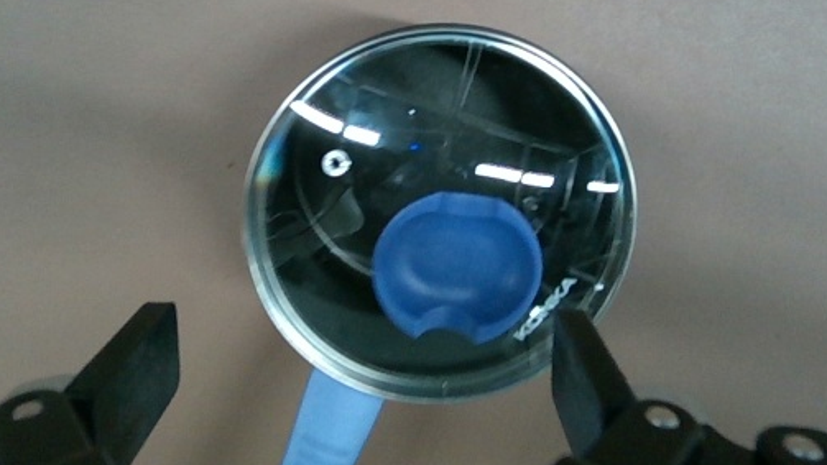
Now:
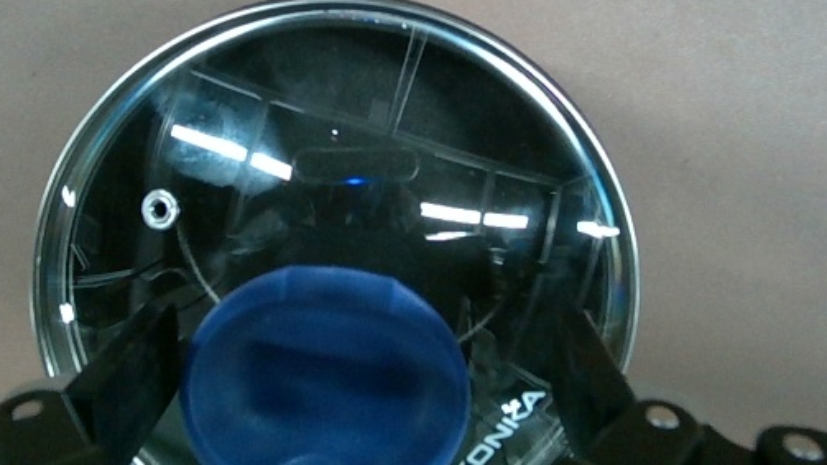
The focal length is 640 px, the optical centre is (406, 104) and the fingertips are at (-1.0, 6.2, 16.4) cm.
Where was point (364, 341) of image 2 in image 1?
[480, 236]
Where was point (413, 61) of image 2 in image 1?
[473, 63]
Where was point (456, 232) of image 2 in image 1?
[503, 187]
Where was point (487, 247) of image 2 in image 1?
[525, 198]
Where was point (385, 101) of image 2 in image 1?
[450, 90]
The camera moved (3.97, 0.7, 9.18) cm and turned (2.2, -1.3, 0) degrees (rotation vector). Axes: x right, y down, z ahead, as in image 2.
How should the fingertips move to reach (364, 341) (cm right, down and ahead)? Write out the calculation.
Same point in image 1: (480, 236)
Lens distortion: small
Without the rotation = (480, 236) rotated by (-2.2, 1.3, 0) degrees = (495, 262)
Shift in x = 495 - 364 = 131 px
Pixels from centre = 495 - 406 = 89 px
Depth = (focal length * move right - pixels from centre * move ahead) / shift = (640 * 3.97 - 89 * 9.18) / 131 = (2540.8 - 817.02) / 131 = 1723.78 / 131 = 13.2 cm
Right of the camera = (x - centre x) * depth / focal length = (364 - 406) * 13.2 / 640 = -0.9 cm
Down from the camera = (y - centre y) * depth / focal length = (341 - 104) * 13.2 / 640 = 4.9 cm
Offset = (right, down, depth) - fingertips = (-0.9, 4.9, 13.2) - (-1.0, 6.2, 16.4) = (0.1, -1.3, -3.2) cm
Between the fingers? maybe
